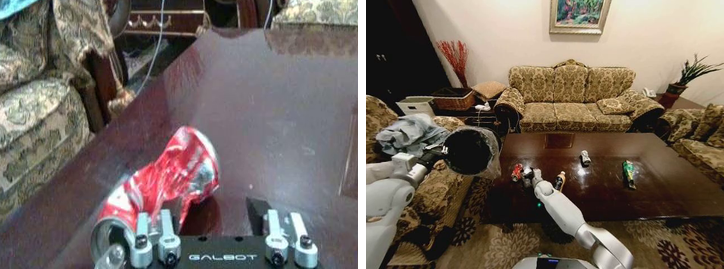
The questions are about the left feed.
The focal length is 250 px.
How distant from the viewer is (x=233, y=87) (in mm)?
414

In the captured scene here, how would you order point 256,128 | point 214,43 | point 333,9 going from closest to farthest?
1. point 256,128
2. point 214,43
3. point 333,9

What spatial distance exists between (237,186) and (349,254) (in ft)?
0.361

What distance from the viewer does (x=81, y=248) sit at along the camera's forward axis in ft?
0.795

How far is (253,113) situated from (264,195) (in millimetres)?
129

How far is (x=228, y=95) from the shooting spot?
0.398m

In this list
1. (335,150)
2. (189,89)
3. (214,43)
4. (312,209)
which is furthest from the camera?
(214,43)

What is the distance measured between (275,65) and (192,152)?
0.967 ft

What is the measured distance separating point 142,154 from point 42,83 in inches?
22.81

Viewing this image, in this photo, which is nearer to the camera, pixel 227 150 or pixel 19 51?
pixel 227 150

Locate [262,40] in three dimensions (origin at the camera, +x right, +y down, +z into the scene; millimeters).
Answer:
(191, -162, 547)

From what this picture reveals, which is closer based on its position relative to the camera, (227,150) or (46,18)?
(227,150)

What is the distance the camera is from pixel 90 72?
2.743 feet

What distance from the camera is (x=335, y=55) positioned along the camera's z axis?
1.434 ft

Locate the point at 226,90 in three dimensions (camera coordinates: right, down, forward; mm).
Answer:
(80, -56, 413)

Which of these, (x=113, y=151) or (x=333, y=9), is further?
(x=333, y=9)

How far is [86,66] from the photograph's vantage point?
81.4 cm

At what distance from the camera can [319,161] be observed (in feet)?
0.862

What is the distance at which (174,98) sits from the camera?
42.2 cm

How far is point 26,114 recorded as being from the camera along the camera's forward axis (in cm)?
66.0

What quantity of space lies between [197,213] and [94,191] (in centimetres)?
12.6

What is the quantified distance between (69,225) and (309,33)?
555 millimetres

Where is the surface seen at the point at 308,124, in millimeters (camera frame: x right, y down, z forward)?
(171, -10, 312)
